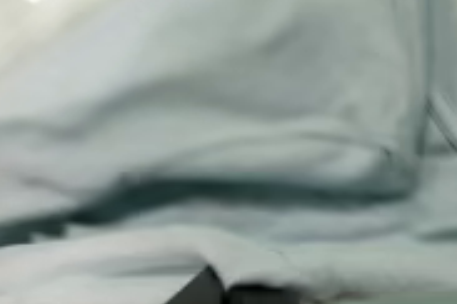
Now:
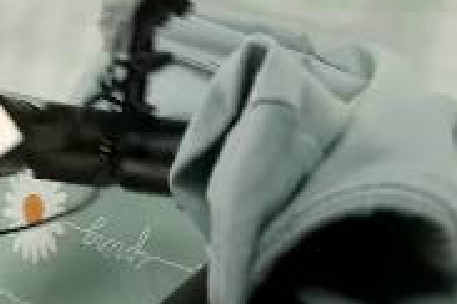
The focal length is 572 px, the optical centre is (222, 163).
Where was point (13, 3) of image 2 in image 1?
out of view
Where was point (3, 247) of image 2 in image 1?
out of view
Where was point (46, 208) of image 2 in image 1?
out of view
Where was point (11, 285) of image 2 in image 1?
out of view
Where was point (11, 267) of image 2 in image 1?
out of view
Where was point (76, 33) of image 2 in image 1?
out of view
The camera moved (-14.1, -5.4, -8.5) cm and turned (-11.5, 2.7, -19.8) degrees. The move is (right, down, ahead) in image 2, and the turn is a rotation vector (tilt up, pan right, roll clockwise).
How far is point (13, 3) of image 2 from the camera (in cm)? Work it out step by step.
Same point in image 1: out of view, so can't triangulate
Depth ≈ 71.4 cm
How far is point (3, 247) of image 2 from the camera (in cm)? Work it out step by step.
Same point in image 1: out of view, so can't triangulate
Depth ≈ 70.8 cm
